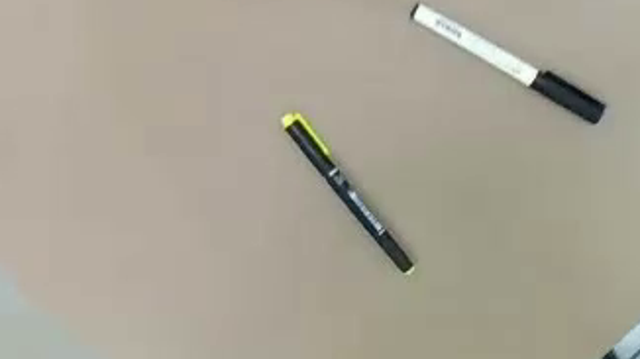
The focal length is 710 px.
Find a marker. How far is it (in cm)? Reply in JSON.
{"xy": [529, 75], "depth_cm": 43.6}
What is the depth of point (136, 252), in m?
0.49
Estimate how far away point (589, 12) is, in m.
0.43
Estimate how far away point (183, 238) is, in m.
0.49
